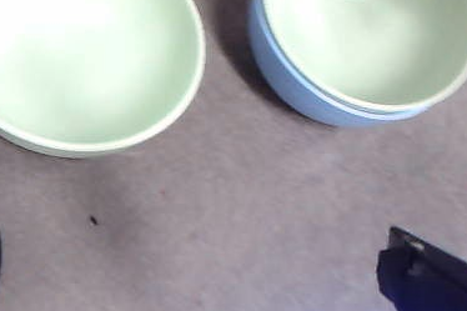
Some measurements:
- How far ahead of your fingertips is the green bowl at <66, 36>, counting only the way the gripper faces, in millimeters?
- around 225 mm
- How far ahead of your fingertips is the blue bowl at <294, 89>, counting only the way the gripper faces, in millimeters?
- around 218 mm
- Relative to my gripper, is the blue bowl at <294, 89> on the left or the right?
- right
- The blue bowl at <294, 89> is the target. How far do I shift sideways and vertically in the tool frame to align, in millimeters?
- 61 mm right, then 23 mm down
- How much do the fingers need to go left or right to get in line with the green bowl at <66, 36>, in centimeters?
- 7.6 cm left
